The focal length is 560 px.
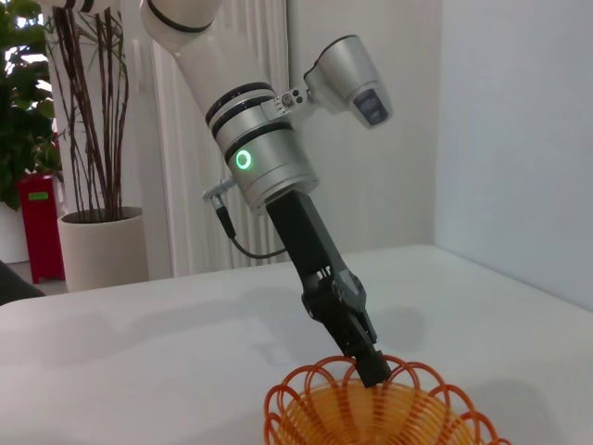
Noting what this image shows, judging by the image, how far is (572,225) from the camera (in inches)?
22.55

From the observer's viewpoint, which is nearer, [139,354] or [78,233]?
[139,354]

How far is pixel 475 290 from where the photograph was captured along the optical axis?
0.631 metres

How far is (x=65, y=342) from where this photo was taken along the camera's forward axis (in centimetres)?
54.6

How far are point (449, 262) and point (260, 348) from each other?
33.0 cm

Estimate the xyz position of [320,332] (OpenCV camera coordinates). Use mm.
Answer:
(17, 105, 540)

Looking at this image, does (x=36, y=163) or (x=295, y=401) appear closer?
(x=295, y=401)

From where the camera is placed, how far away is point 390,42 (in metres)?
1.213

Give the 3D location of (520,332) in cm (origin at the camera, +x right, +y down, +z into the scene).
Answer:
(20.0, 10.0, 52.1)

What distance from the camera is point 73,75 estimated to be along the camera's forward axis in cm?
187.2

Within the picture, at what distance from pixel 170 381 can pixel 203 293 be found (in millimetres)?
210

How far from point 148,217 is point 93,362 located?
4.194ft

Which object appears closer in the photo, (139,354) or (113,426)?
(113,426)

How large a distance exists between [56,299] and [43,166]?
6.617 feet

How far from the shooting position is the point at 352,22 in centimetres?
137.6

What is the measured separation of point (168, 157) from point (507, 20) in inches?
45.05

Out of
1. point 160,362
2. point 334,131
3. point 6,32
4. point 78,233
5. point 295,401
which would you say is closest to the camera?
point 295,401

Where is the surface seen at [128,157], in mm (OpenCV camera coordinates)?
(-651, -249, 2104)

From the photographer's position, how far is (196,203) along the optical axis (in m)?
1.637

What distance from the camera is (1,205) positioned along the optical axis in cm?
264.4

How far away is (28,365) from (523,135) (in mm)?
551

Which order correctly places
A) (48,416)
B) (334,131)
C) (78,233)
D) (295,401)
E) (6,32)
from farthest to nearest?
(6,32) > (78,233) > (334,131) > (48,416) > (295,401)

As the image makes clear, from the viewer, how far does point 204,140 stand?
1654 mm
